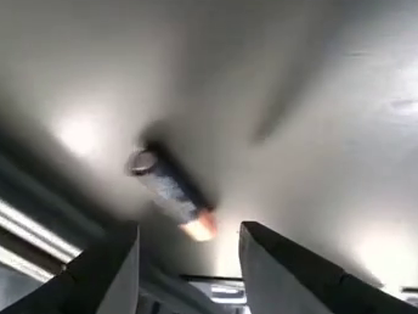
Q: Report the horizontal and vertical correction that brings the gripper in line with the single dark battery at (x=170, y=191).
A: Left by 0.5cm and up by 0.8cm
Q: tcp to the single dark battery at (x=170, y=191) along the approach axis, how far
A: 1.0cm
